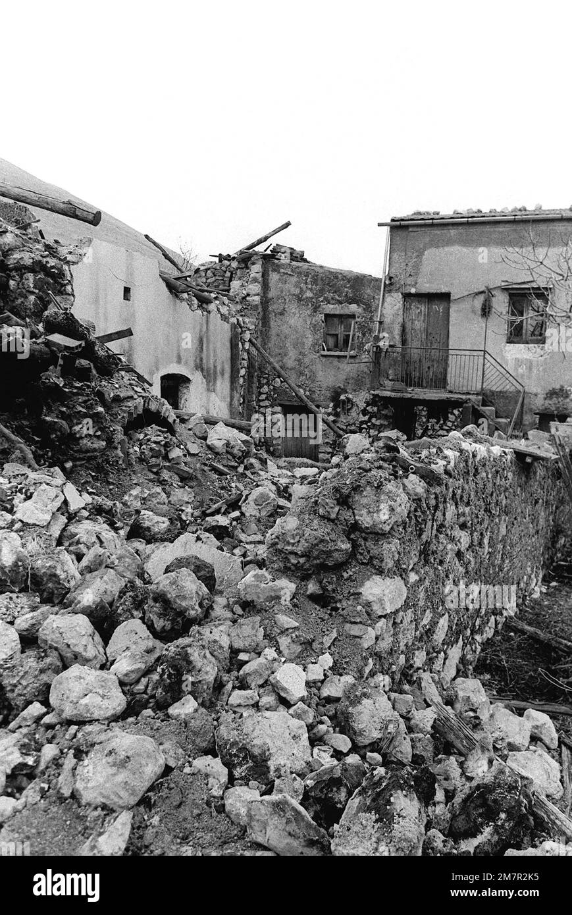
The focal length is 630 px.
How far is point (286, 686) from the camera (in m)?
2.67
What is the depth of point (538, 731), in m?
3.96
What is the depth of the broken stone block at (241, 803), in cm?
218.8
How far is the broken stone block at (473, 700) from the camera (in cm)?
369.5
